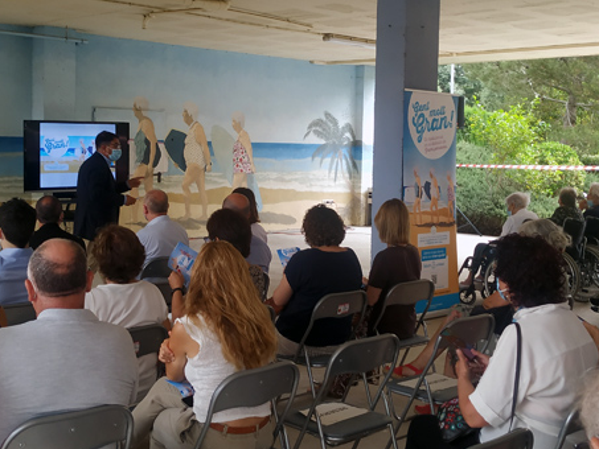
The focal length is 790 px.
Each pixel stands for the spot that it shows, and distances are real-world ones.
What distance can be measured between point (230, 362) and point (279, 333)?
1.50 m

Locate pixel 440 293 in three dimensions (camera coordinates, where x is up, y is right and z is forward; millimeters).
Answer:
(-656, 1343, 7479)

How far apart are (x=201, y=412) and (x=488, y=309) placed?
1972 mm

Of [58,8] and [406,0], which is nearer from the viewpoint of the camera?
[406,0]

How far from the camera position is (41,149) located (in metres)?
10.8

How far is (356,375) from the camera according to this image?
16.4 feet

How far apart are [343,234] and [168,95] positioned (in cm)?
887

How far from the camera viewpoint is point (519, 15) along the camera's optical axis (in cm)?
930

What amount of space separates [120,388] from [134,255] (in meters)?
1.28

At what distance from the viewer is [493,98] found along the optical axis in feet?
85.4

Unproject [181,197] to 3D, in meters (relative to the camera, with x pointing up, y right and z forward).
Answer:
(0.46, -1.98, 13.21)

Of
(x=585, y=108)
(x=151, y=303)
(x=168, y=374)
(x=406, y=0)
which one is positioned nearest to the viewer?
(x=168, y=374)

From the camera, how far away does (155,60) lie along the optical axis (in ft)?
41.6

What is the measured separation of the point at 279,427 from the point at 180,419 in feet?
1.31

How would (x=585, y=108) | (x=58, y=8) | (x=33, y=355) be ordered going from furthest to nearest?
(x=585, y=108) → (x=58, y=8) → (x=33, y=355)

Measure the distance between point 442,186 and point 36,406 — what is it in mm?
5671

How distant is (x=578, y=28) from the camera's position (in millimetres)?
10284

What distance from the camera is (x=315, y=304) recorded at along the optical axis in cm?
429

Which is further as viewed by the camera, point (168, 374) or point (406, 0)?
point (406, 0)

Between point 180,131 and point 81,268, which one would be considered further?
point 180,131

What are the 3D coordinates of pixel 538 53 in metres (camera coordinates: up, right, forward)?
(2.84, 3.97, 12.91)

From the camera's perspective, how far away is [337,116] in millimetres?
15787

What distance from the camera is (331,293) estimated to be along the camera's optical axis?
4.16m
